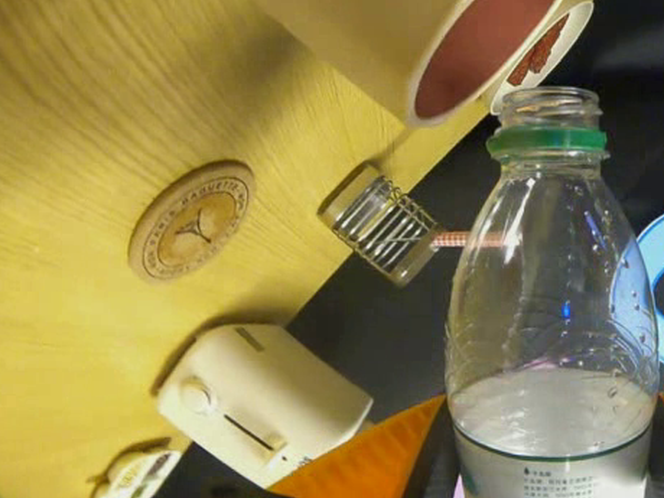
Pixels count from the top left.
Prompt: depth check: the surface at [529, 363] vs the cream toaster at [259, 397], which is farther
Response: The cream toaster at [259, 397].

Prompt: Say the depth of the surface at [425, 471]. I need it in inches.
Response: It's roughly 4.1 inches from the lens.

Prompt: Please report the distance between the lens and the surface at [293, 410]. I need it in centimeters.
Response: Estimated at 37.5 centimeters.

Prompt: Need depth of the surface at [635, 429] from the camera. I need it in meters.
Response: Close to 0.094 meters.

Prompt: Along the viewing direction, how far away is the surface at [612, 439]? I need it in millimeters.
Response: It's roughly 93 millimeters from the lens.

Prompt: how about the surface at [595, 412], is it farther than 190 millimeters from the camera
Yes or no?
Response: No

